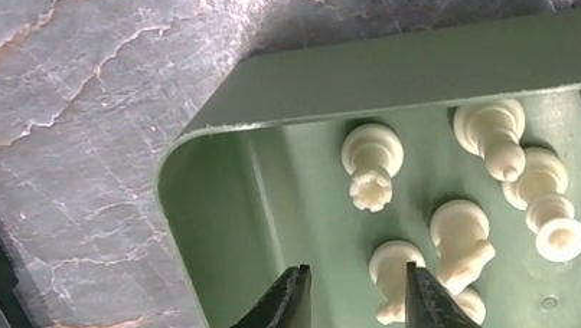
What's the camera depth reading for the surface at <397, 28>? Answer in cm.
16.9 cm.
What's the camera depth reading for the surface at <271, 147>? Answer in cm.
18.8 cm.
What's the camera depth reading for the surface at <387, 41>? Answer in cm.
16.0 cm.
